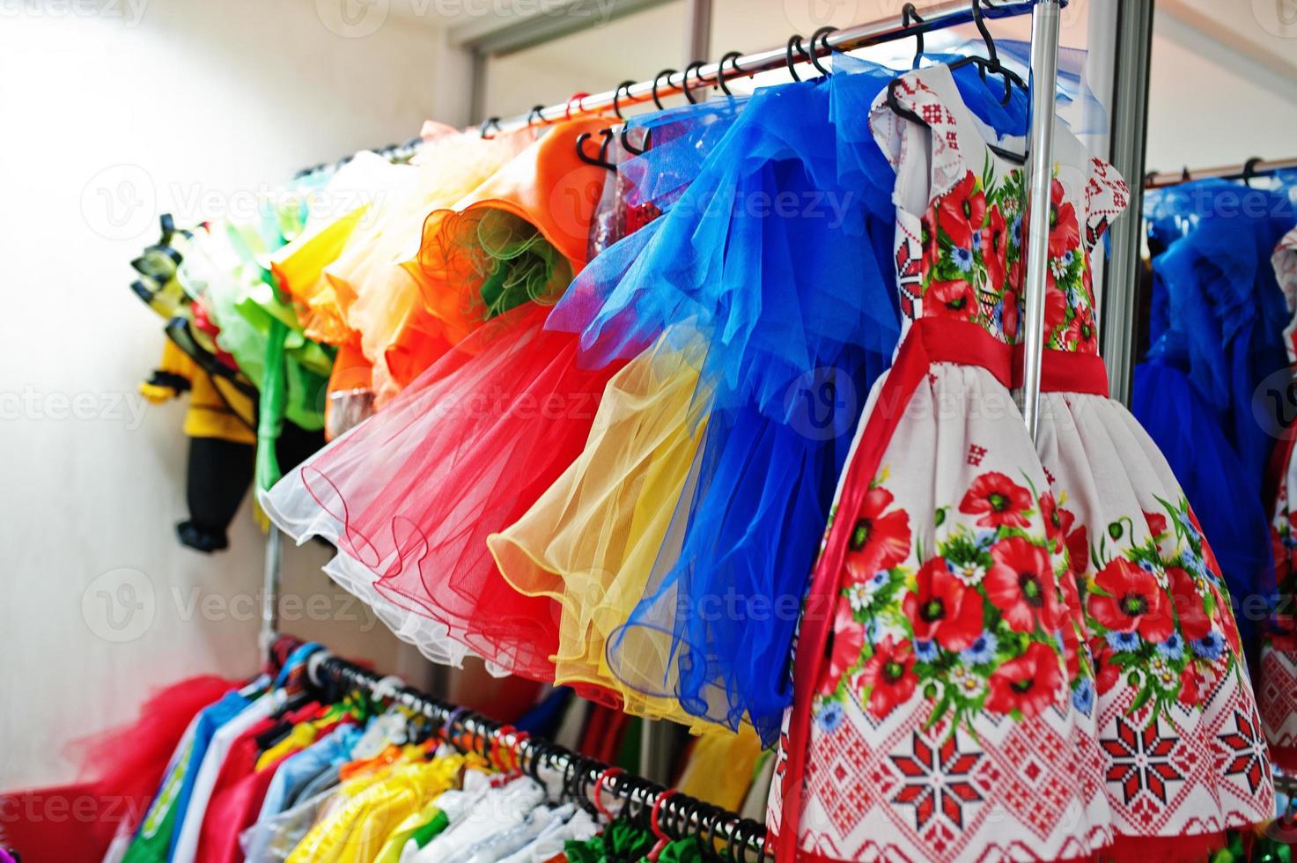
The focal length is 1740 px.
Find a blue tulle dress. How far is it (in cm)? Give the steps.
Pixel: (760, 372)
Edges: (698, 715), (838, 56)
Apparent size = sqrt((838 - 698)**2 + (715 - 56)**2) = 674 px
Real size ~ 71.9 cm
Distance from the camera = focal length * real size / apparent size = 1740 * 71.9 / 674 = 185.6 cm
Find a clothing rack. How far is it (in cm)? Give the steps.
Pixel: (556, 756)
Edges: (310, 658), (765, 852)
Apparent size = sqrt((765 - 310)**2 + (852 - 658)**2) = 495 px
Real size ~ 66.2 cm
Distance from the camera = focal length * real size / apparent size = 1740 * 66.2 / 495 = 232.7 cm
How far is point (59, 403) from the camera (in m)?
2.960
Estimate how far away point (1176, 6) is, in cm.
276.3
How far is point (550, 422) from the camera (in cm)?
211.2
